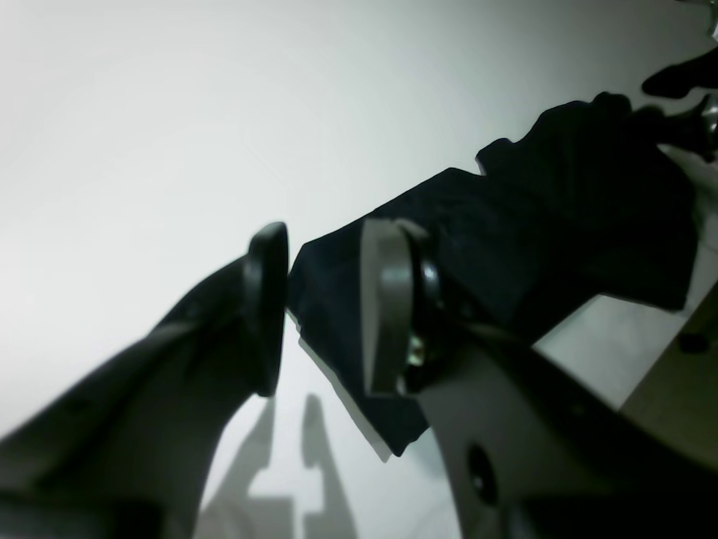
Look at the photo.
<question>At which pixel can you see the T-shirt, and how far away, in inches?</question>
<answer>column 563, row 209, 15.2 inches</answer>
